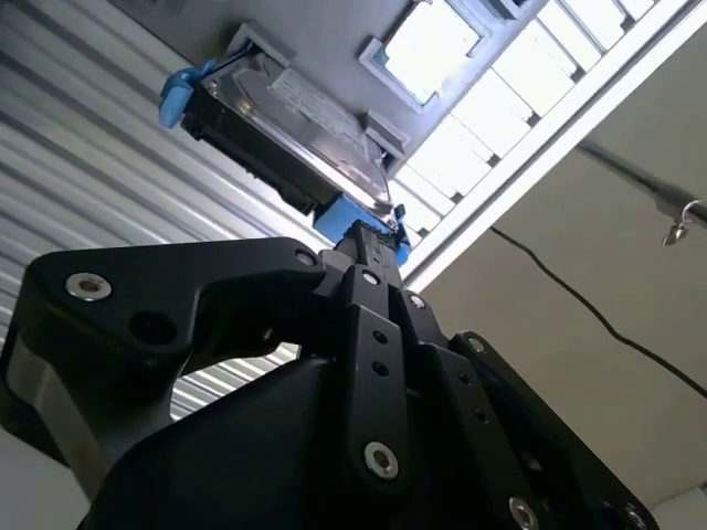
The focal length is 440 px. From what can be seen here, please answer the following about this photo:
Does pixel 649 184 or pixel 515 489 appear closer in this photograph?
pixel 515 489

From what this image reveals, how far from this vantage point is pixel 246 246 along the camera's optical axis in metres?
0.100

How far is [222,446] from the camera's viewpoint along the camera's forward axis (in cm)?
6.0

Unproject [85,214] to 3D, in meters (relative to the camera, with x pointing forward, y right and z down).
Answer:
(0.354, -0.220, -0.044)

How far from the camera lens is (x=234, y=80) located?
0.594 feet

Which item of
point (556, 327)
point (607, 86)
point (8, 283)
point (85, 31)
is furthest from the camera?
point (556, 327)

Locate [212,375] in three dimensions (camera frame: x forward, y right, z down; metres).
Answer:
(0.454, -0.148, 0.112)

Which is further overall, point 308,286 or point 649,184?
point 649,184

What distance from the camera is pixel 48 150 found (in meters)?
0.325

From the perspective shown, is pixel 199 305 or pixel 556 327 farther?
pixel 556 327

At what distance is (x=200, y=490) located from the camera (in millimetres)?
54

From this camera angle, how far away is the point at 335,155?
199 millimetres

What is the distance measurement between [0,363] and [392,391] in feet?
0.215

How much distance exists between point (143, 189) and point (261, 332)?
293 millimetres

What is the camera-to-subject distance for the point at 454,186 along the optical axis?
0.347 metres

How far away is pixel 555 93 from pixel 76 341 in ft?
1.109

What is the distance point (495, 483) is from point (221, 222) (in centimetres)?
33.0

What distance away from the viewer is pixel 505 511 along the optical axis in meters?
0.062

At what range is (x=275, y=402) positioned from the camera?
2.82 inches

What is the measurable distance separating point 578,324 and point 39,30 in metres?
0.914

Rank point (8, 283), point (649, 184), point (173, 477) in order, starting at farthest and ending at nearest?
point (649, 184) > point (8, 283) > point (173, 477)

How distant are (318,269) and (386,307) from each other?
0.063 feet

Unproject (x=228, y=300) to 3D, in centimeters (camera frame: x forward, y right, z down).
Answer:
(9.0, -2.6, 0.7)
